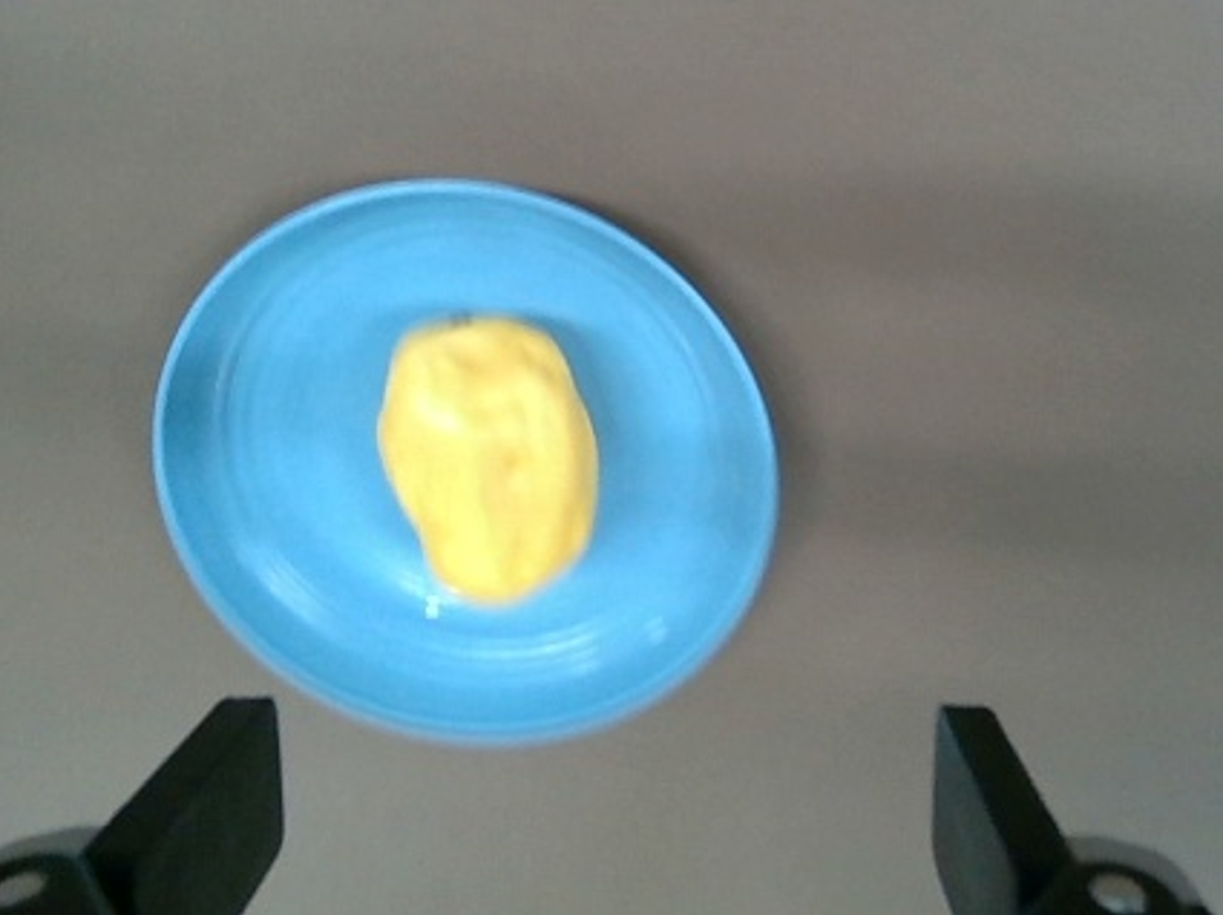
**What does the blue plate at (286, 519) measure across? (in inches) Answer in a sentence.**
The real width of the blue plate at (286, 519) is roughly 7.8 in.

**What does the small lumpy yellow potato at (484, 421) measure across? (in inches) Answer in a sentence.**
The real width of the small lumpy yellow potato at (484, 421) is roughly 2.3 in.

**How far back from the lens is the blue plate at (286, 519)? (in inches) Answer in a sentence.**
The camera sees the blue plate at (286, 519) at a depth of 14.7 in.

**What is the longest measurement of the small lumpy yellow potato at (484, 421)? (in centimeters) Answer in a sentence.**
Measured end to end, the small lumpy yellow potato at (484, 421) is approximately 8.3 cm.

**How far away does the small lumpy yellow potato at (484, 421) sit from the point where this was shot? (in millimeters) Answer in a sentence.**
From the lens, the small lumpy yellow potato at (484, 421) is about 312 mm away.

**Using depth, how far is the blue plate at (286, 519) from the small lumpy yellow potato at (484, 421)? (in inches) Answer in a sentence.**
Measured in 3D, the distance from the blue plate at (286, 519) to the small lumpy yellow potato at (484, 421) is 4.2 in.

